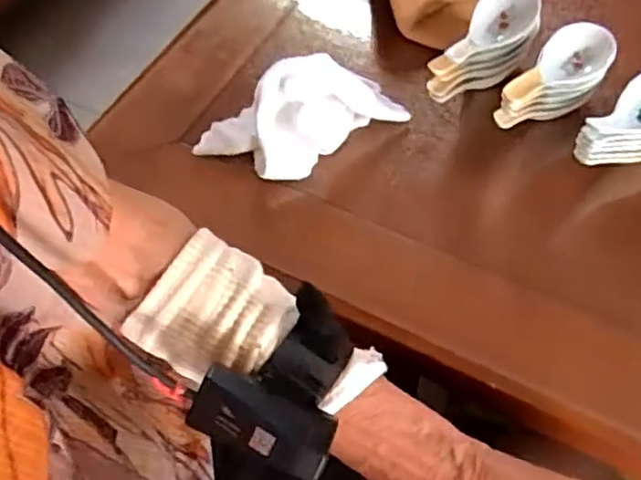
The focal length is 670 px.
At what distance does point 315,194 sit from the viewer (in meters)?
0.504

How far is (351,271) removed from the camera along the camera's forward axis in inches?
19.14

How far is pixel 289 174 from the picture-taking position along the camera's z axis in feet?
1.625

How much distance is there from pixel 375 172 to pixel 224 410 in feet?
0.788

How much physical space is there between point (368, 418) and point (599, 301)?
0.649ft

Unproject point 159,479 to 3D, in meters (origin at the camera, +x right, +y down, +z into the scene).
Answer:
(-0.095, 0.142, 0.396)

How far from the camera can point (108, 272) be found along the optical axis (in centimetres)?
34.7

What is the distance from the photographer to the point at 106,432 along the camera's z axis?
15.24 inches

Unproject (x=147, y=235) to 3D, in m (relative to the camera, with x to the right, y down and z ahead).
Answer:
(-0.092, -0.002, 0.356)

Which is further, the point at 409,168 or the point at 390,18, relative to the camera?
the point at 390,18

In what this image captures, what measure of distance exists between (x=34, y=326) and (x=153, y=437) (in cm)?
10.4

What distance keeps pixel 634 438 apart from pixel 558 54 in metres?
0.288

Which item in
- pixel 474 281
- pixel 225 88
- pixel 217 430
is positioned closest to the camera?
pixel 217 430

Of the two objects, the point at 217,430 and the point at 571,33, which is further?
the point at 571,33

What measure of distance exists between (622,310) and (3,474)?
14.93 inches

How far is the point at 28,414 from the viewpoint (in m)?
0.302

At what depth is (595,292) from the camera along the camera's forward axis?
0.459 metres

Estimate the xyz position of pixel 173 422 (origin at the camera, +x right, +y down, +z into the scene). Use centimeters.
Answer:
(-9.9, 12.3, 45.1)

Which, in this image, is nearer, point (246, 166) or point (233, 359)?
point (233, 359)

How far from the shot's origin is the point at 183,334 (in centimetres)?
36.0

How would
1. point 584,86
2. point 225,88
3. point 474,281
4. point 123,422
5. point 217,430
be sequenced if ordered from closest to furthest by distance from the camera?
point 217,430 → point 123,422 → point 474,281 → point 584,86 → point 225,88

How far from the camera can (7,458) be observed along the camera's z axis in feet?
0.967

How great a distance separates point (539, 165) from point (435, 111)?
4.05 inches
